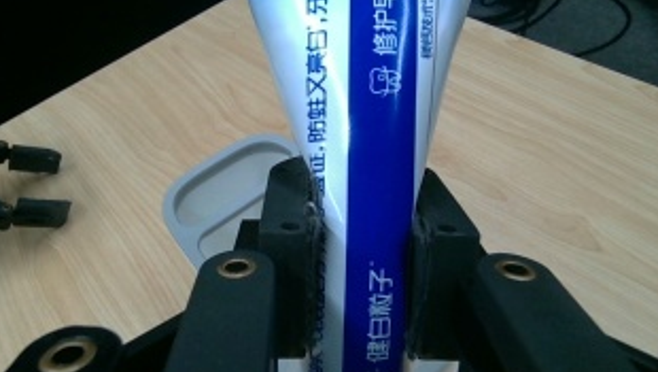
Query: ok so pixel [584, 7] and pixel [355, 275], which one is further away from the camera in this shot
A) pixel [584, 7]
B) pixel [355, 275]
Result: A
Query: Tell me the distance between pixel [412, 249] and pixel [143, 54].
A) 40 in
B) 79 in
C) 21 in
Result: C
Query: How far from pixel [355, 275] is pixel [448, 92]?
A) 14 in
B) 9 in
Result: A
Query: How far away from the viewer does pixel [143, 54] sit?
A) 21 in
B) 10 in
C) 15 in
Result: A
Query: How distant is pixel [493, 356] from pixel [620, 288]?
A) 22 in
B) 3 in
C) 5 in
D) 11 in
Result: D
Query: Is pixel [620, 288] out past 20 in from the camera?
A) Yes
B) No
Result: B
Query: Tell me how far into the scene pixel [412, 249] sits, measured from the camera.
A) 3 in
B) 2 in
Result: A
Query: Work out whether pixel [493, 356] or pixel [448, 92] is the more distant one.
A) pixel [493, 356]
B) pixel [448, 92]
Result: B
